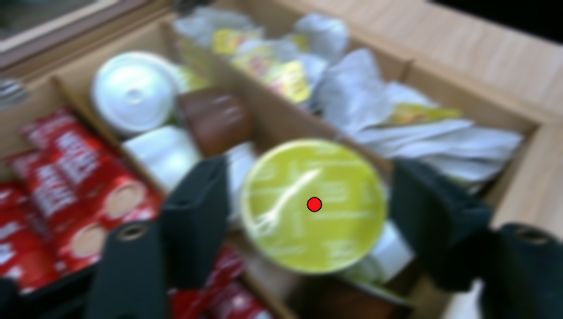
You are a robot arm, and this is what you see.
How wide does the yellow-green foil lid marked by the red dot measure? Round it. 2 inches
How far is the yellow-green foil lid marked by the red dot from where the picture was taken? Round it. 4 inches
